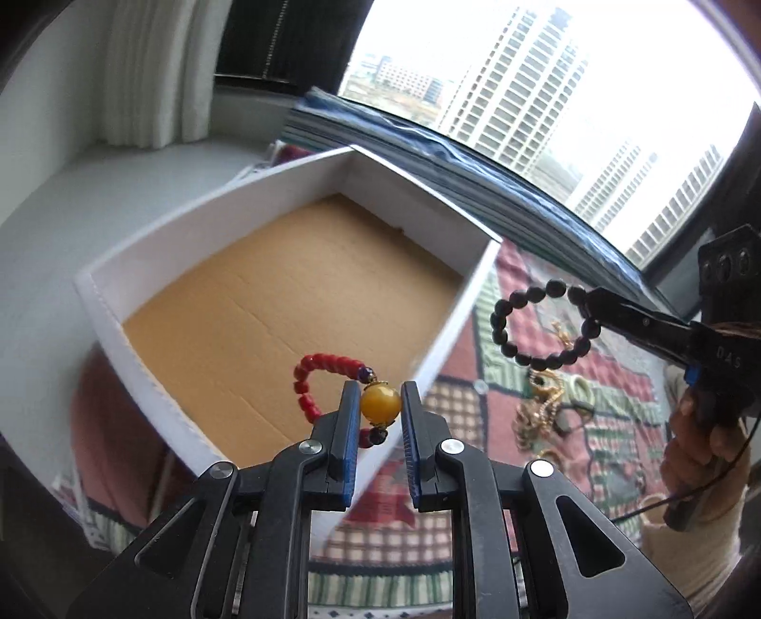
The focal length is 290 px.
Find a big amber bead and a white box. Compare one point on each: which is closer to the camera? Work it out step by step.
Big amber bead: pixel (381, 403), depth ≈ 11.1 cm
White box: pixel (149, 261), depth ≈ 24.5 cm
Comparison: 11.1 < 24.5
Answer: big amber bead
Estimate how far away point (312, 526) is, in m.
0.145
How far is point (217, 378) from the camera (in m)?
0.267
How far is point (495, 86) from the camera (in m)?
0.549
